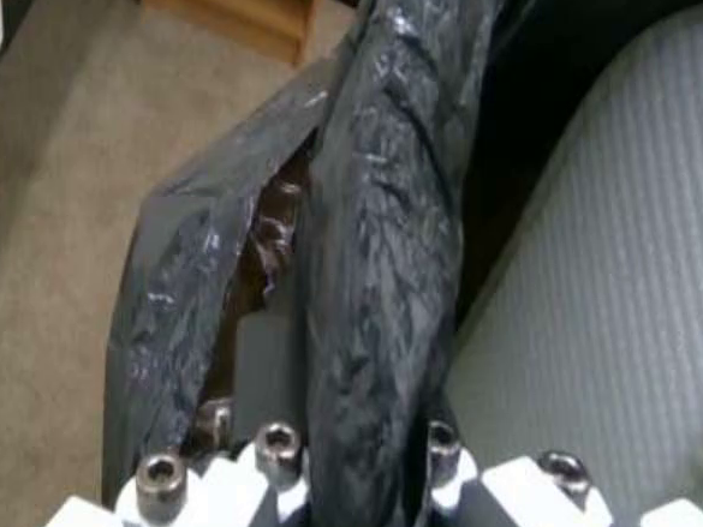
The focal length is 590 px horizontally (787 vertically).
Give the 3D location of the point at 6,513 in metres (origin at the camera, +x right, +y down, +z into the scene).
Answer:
(-0.394, 0.214, 0.614)

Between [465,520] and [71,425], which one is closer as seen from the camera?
[465,520]

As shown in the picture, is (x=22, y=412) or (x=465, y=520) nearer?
(x=465, y=520)

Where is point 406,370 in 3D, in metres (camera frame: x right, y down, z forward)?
(0.008, 0.013, 0.095)

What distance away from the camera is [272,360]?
0.345ft

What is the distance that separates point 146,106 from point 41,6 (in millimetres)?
276

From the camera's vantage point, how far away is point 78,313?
795 mm

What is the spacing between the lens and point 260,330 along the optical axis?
0.11 meters

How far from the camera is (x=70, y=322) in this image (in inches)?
30.77

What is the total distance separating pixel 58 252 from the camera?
32.83 inches

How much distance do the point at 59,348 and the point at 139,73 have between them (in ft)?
1.79

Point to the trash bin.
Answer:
[397, 169]

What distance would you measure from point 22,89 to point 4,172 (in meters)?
0.17

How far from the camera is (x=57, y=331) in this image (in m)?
0.76

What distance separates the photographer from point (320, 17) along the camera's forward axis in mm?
1639

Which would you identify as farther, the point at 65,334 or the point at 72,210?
the point at 72,210

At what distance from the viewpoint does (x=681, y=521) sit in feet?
0.25

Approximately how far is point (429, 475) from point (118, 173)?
987mm
